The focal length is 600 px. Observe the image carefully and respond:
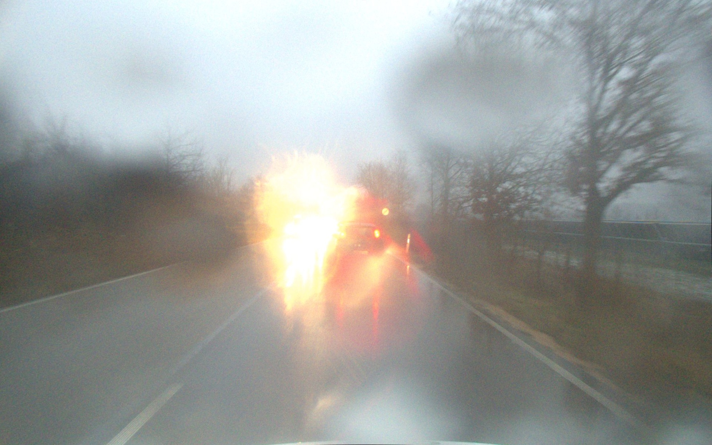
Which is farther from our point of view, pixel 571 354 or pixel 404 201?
pixel 404 201

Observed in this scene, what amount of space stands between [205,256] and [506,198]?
43.4 feet

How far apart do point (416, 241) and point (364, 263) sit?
1042 centimetres

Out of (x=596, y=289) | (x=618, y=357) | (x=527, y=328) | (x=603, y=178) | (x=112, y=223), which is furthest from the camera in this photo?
(x=112, y=223)

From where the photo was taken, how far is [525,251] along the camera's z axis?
1055 inches

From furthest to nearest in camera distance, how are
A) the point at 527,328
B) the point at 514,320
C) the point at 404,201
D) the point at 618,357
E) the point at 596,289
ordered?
the point at 404,201, the point at 596,289, the point at 514,320, the point at 527,328, the point at 618,357

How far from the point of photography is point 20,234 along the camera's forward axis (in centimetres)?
1840

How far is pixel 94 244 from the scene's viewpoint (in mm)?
21701

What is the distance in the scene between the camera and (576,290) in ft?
47.1

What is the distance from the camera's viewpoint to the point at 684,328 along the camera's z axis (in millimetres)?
12453

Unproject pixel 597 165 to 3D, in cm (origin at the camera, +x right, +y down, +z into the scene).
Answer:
(547, -119, 1386)

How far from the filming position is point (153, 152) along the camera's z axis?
29985mm

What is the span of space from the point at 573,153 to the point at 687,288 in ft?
44.7

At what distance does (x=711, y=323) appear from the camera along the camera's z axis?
445 inches

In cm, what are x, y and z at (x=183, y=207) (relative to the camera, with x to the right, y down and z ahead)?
(-1121, -69, 3768)

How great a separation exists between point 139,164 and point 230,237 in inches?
230

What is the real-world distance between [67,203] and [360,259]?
11.0 metres

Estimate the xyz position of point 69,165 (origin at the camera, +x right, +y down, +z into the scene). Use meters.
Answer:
(-11.83, -2.07, 24.22)

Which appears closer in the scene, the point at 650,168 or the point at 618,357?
the point at 618,357

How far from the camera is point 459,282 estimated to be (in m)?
15.5

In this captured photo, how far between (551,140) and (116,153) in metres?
20.3

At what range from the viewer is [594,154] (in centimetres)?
1473

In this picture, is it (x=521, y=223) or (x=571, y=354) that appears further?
(x=521, y=223)
